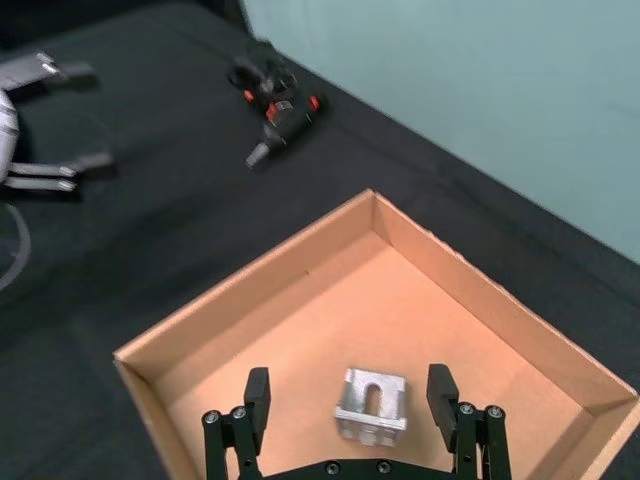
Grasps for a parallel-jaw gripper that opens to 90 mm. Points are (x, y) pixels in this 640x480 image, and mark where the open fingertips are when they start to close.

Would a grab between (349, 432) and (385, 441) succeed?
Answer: No

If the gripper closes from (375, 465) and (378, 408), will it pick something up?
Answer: Yes

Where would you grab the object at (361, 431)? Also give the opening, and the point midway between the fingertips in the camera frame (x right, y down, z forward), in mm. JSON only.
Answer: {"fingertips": [[370, 463], [373, 408]], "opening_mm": 28, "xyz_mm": [29, 106, 215]}

